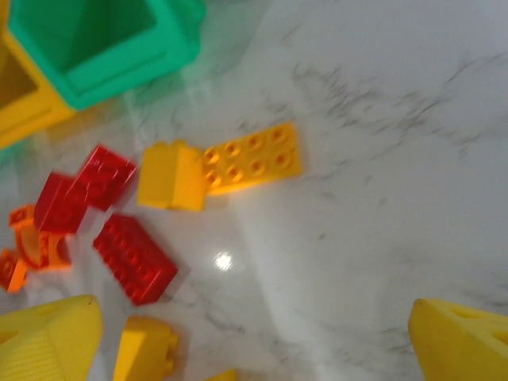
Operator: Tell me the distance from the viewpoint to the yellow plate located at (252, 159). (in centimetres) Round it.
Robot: Approximately 19 centimetres.
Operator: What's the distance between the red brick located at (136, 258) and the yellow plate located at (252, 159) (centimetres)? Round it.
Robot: Looks like 10 centimetres.
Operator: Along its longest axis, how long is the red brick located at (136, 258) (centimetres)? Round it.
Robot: 7 centimetres, roughly.
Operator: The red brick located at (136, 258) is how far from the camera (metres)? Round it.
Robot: The red brick located at (136, 258) sits about 0.21 metres away.
